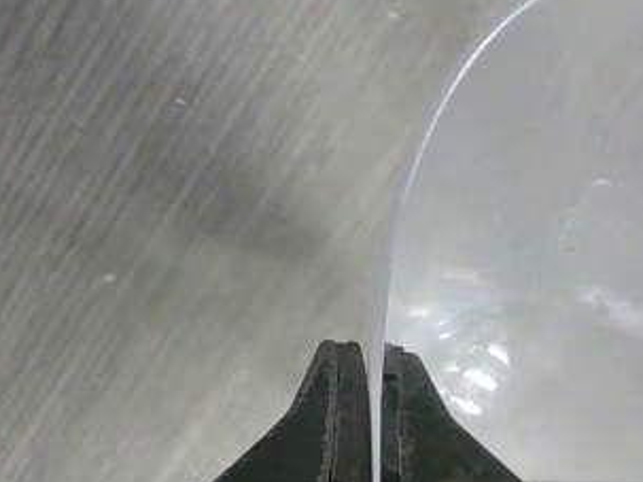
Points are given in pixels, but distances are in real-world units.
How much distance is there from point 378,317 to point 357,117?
0.043 meters

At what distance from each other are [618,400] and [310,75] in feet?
0.383

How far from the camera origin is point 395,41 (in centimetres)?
15.1

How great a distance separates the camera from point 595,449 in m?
0.207

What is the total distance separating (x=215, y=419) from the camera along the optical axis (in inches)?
6.95

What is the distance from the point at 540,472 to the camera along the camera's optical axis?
0.663ft

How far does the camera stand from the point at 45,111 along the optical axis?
5.49 inches

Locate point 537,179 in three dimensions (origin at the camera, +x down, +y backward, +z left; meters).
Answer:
(-0.013, -0.170, -0.045)

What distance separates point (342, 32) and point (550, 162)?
0.172 ft

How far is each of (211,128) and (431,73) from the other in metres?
0.042

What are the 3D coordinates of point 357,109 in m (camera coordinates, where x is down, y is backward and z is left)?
(-0.024, -0.155, -0.007)

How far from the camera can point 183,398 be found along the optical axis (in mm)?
172

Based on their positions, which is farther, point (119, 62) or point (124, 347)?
point (124, 347)

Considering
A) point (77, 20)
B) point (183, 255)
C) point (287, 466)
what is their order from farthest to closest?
point (183, 255)
point (77, 20)
point (287, 466)

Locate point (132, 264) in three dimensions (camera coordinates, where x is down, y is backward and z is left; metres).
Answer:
(0.004, -0.156, 0.034)

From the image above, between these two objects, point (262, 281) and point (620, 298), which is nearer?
point (262, 281)

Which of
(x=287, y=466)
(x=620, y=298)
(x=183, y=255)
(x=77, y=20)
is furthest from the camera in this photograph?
(x=620, y=298)

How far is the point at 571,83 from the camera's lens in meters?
0.163

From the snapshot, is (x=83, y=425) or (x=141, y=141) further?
(x=83, y=425)

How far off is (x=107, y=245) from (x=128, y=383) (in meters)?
0.031

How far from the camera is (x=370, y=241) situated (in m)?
0.168

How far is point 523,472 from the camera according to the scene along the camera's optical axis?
0.656 feet

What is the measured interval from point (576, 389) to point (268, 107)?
10.3cm
